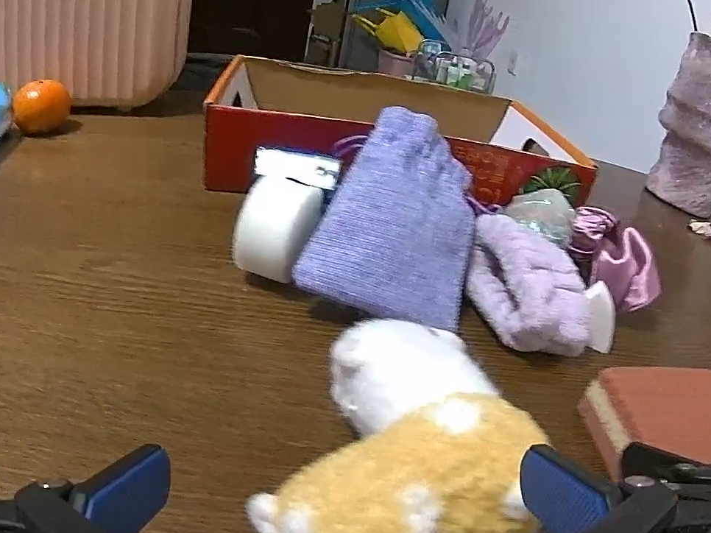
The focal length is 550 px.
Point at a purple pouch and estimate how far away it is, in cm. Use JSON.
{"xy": [388, 249], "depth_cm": 29.8}
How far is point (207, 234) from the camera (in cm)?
36.4
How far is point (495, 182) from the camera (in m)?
0.431
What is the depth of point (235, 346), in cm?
27.9
